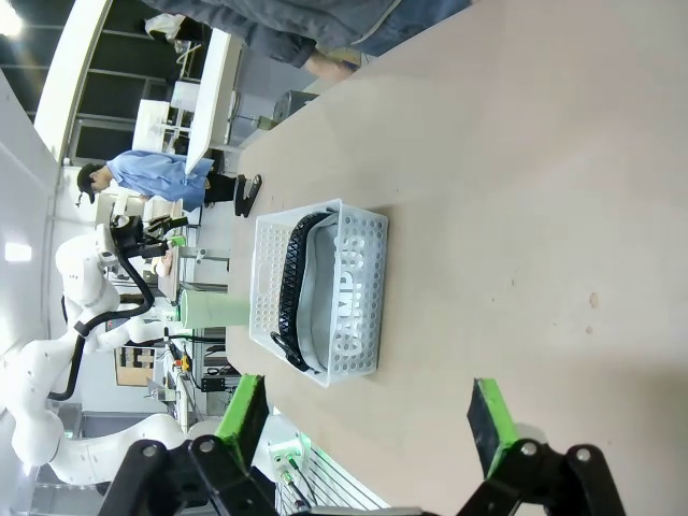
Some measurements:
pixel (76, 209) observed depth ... 420.8 centimeters.
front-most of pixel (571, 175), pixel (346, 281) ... Pixel (571, 175).
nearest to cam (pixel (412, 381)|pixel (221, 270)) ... Pixel (412, 381).
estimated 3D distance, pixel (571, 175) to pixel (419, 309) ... 21.2 centimeters.
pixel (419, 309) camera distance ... 41.3 centimeters.
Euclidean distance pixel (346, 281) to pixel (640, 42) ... 38.1 centimeters.
